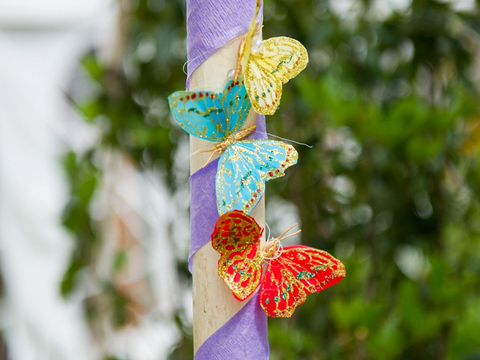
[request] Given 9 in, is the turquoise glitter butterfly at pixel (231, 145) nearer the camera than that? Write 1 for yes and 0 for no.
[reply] 0
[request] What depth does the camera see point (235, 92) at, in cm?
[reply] Point (235, 92) sits about 38.0 cm away.
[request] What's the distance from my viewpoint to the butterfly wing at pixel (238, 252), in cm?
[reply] About 37.9 cm from the camera.
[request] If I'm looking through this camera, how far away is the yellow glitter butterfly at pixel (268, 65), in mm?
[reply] Roughly 398 mm from the viewpoint.
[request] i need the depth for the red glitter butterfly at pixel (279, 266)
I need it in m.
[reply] Estimated at 0.402 m.
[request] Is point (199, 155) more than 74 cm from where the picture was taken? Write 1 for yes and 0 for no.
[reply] 0
